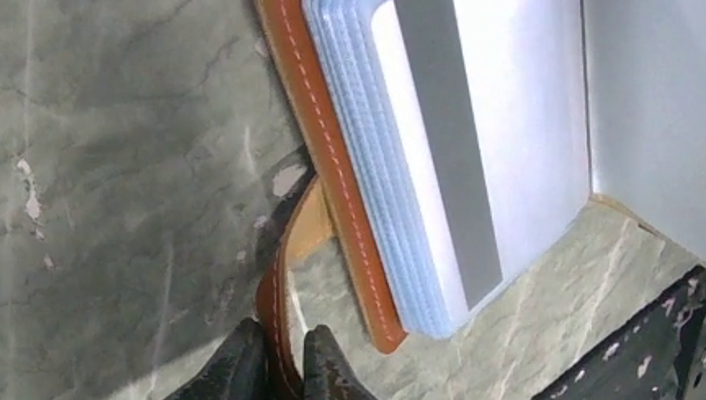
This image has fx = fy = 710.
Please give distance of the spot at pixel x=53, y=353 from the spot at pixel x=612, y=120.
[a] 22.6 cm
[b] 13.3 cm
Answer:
[b]
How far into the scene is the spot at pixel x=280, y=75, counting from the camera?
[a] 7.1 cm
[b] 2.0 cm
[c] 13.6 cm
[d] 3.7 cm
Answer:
[c]
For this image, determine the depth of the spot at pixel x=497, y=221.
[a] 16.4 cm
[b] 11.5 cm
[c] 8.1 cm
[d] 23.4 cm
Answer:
[a]
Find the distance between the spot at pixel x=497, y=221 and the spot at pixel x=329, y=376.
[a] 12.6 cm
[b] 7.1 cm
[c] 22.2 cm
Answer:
[b]
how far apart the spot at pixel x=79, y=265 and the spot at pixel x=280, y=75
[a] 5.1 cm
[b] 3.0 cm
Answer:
[a]
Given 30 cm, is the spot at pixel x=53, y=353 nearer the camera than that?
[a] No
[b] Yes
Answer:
[b]
